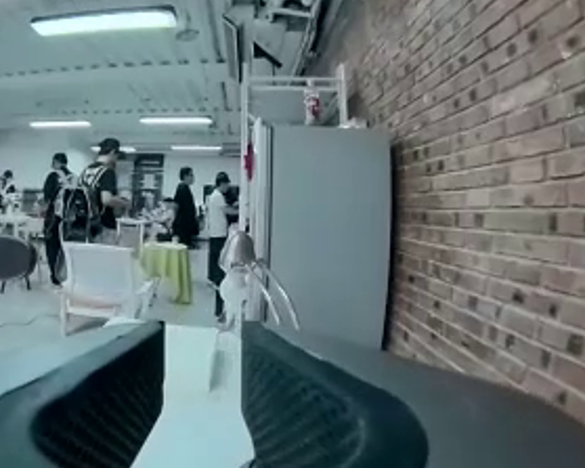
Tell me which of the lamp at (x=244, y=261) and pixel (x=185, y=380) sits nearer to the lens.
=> the lamp at (x=244, y=261)
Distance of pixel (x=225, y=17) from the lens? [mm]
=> around 2179mm
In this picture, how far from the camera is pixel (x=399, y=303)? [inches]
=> around 55.6in
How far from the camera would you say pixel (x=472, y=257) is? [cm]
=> around 96.2cm
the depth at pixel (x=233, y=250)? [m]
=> around 0.511m
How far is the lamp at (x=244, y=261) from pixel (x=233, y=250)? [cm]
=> around 2.4cm
